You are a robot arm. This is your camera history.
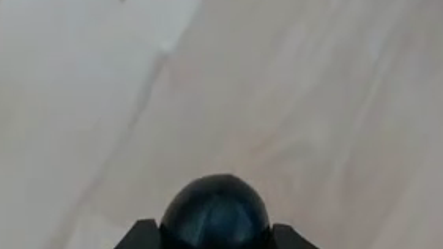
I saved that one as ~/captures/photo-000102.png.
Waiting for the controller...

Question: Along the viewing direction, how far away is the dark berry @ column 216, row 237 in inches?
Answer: 3.4 inches

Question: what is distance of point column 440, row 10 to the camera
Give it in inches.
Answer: 10.7 inches

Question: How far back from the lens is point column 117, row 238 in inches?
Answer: 10.3 inches

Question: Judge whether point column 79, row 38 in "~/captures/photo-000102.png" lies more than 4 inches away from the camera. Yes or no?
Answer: yes

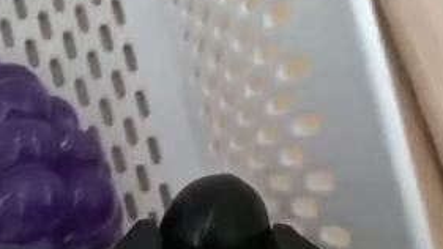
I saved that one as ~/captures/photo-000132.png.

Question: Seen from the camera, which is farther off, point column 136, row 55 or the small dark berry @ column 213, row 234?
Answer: point column 136, row 55

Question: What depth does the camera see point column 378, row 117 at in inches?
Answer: 3.0 inches

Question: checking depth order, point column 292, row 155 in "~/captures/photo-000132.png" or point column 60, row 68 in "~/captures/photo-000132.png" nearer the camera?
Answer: point column 292, row 155 in "~/captures/photo-000132.png"

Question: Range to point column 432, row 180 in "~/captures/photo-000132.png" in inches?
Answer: 6.5 inches

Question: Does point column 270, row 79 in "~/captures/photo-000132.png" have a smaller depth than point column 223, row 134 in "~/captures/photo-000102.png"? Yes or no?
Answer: yes

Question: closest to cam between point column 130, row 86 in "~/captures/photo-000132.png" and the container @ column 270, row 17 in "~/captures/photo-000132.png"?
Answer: the container @ column 270, row 17 in "~/captures/photo-000132.png"

